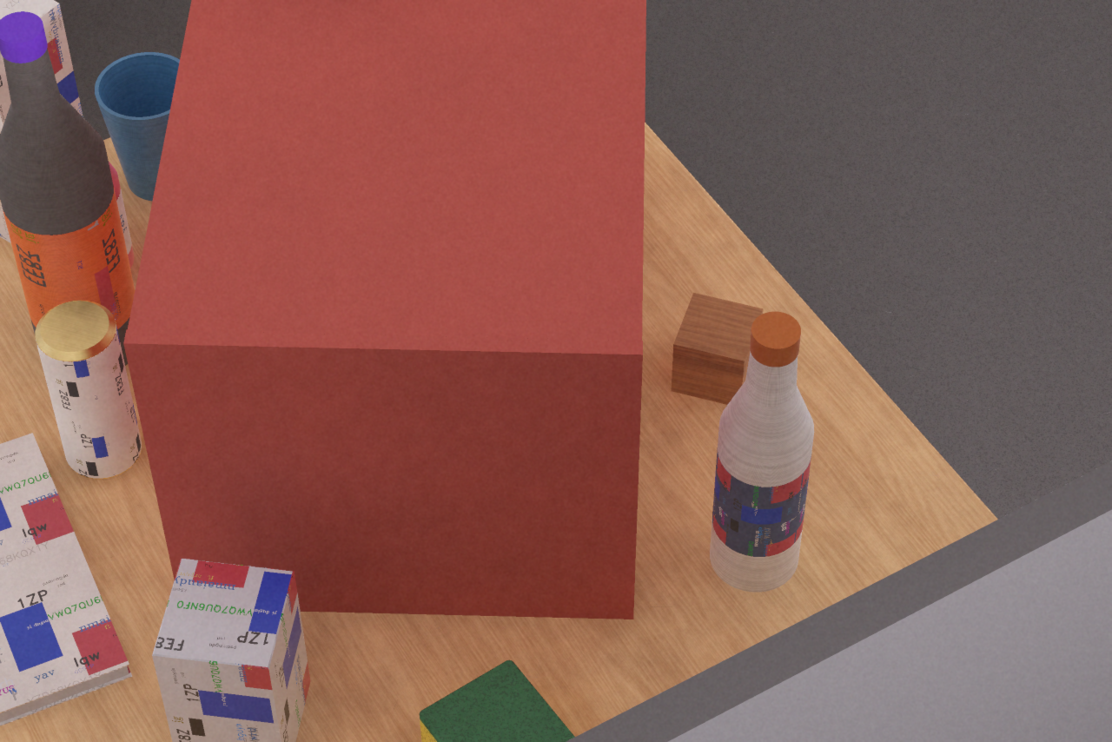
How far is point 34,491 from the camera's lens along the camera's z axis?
65.28 inches

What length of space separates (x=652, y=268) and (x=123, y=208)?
0.392 metres

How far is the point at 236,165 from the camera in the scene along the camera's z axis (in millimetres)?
1503

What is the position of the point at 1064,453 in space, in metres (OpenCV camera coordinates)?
(0.576, 0.093, 2.749)

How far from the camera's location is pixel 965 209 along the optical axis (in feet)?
9.833

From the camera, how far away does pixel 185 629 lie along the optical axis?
145.3 centimetres

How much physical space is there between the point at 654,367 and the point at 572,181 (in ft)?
0.936

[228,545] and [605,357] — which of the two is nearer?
[605,357]

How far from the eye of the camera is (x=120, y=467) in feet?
5.497

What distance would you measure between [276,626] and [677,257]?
50.5 cm

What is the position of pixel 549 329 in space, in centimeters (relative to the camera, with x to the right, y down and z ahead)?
(-0.4, -2.4, 141.4)

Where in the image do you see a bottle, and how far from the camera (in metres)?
[57,188], 1.599 metres

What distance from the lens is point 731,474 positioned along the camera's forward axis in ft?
5.043

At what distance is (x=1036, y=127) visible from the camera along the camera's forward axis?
309.1 cm

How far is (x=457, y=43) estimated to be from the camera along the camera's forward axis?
5.165 ft

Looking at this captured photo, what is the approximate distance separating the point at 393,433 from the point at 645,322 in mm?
359

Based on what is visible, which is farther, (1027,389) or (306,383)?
(1027,389)

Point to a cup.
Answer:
(138,113)

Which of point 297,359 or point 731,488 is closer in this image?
point 297,359
